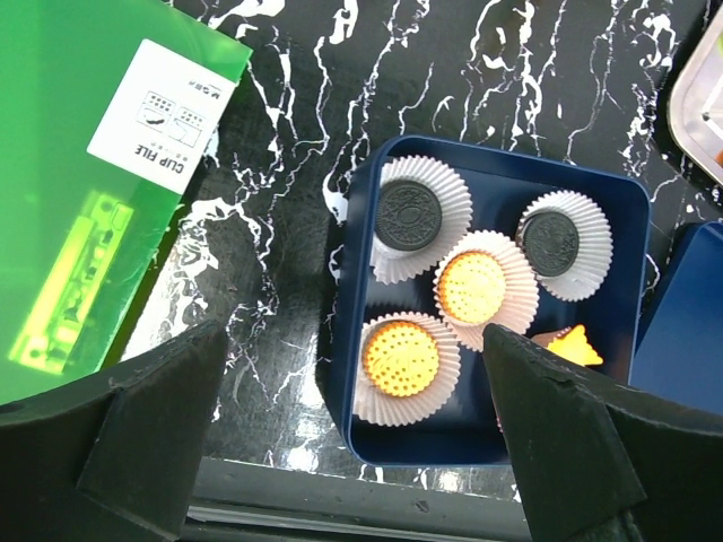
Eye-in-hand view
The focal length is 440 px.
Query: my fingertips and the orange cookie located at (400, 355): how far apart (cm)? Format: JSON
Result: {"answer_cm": 14}
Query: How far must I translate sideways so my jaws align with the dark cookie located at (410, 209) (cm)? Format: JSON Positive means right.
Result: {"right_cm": 3}
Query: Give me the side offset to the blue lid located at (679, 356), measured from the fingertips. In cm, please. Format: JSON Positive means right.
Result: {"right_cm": 26}
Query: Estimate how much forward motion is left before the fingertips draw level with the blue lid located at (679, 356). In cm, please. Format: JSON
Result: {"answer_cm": 10}
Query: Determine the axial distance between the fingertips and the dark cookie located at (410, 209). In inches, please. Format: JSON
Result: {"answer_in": 5}
